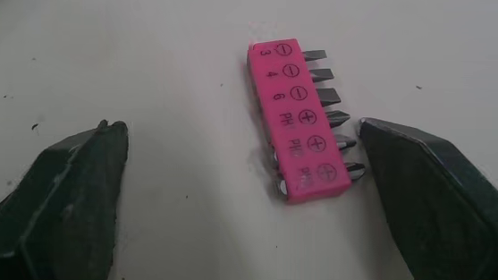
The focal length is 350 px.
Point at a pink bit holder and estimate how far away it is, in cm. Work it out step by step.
Position in the image: (299, 117)
Opposite edges: (273, 41), (321, 197)
Size in the image = sqrt((321 - 273)^2 + (197 - 41)^2) = 163 px
True size ≈ 4.6 cm
Depth = focal length * true size / size in the image = 350 * 4.6 / 163 = 9.9 cm
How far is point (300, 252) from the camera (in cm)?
8.5
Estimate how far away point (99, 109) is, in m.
0.105
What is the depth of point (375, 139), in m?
0.087
